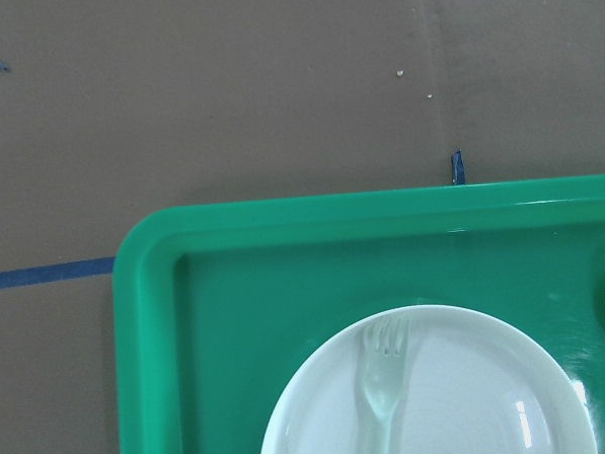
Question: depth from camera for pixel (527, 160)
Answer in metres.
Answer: 0.29 metres

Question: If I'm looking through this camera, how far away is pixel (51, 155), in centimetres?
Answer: 28 centimetres

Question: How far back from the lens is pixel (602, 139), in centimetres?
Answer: 29 centimetres

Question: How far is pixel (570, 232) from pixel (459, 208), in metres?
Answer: 0.09 metres

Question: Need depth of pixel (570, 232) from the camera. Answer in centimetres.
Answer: 29 centimetres

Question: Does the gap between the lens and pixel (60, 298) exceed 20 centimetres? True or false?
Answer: True

